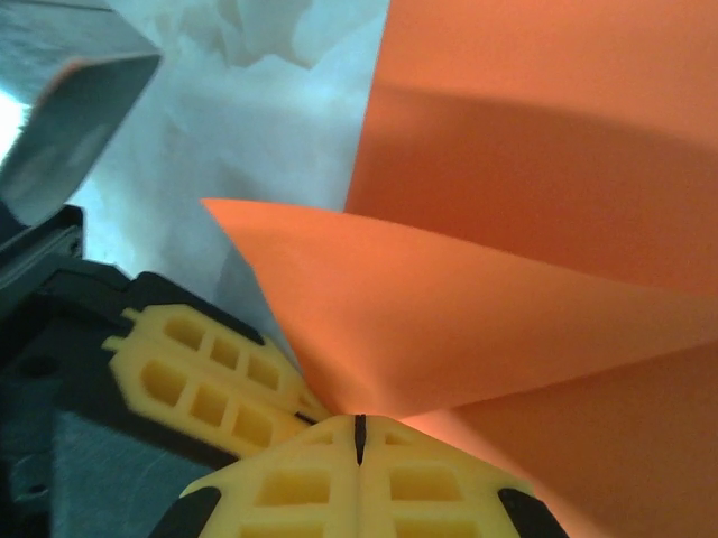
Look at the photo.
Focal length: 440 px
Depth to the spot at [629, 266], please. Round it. About 8 cm
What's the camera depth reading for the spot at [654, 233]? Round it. About 8 cm
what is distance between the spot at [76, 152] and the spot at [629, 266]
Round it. About 10 cm
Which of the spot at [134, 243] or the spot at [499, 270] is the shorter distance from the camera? The spot at [499, 270]
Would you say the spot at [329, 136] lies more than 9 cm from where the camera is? Yes
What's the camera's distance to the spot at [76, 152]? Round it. About 8 cm
